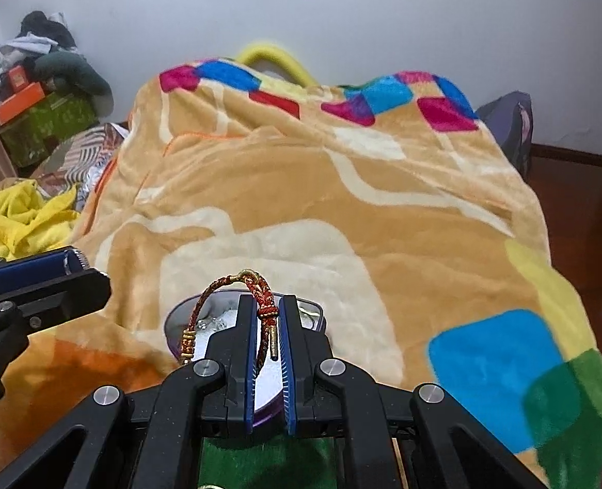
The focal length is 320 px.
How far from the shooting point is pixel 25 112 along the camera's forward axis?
1.001 meters

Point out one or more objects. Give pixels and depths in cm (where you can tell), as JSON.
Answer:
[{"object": "box", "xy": [312, 311], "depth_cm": 19.3}, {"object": "red braided cord bracelet", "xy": [258, 294]}]

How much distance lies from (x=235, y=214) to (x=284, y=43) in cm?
124.3

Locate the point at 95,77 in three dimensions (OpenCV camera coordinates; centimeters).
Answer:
(-107.1, -89.1, 126.8)

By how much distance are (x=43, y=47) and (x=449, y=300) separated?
191.5 centimetres

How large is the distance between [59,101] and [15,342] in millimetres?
1753

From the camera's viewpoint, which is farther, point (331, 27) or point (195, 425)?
point (331, 27)

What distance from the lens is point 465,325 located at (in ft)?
0.650

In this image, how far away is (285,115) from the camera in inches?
20.75

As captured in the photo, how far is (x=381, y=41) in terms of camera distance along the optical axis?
1.144m

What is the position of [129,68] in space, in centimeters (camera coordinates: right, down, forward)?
(-87.2, -92.0, 130.6)

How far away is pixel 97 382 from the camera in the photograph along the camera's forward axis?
173 mm

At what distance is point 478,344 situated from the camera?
0.608 ft

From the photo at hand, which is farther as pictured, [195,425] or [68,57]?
[68,57]

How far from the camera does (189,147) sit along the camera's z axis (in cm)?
49.8

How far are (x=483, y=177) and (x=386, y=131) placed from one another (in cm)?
22.1

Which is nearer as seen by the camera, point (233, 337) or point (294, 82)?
point (233, 337)

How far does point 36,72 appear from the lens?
980 mm
